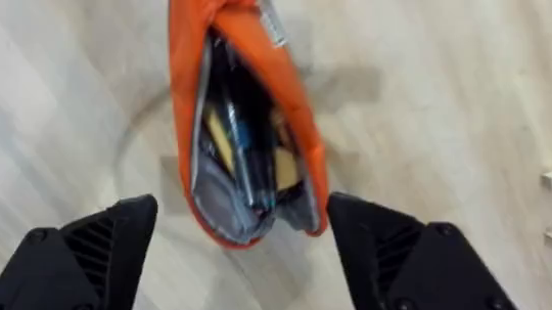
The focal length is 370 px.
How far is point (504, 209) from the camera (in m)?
0.38
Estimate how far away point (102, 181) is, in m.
0.36
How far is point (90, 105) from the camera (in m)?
0.34
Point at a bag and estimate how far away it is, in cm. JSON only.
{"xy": [251, 165], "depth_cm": 30.9}
